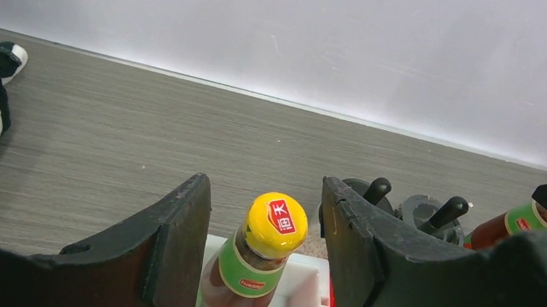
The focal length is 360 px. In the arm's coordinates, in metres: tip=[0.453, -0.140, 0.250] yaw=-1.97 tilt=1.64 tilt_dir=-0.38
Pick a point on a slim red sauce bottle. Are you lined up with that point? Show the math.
Slim red sauce bottle: at (243, 271)
Going straight down, the gripper lands at: (224, 269)
Gap right in the image ≈ 0.010 m
Gap up in the image ≈ -0.003 m
Image right, in the arm's axes = (cos(yaw), sin(yaw)) = (cos(-1.97), sin(-1.97)) = (-0.389, -0.921)
Image up, in the arm's axes = (-sin(yaw), cos(yaw)) = (0.921, -0.389)
Move = gap right × image right + gap up × image up = 0.010 × (-0.389, -0.921) + (-0.003) × (0.921, -0.389) = (-0.007, -0.008) m
Goal = tip + move = (0.453, -0.140) + (-0.007, -0.008) = (0.446, -0.148) m
Distance to move = √((-0.007)² + (-0.008)²) = 0.011 m
Lined up (within 0.02 m)? 0.011 < 0.02, so yes
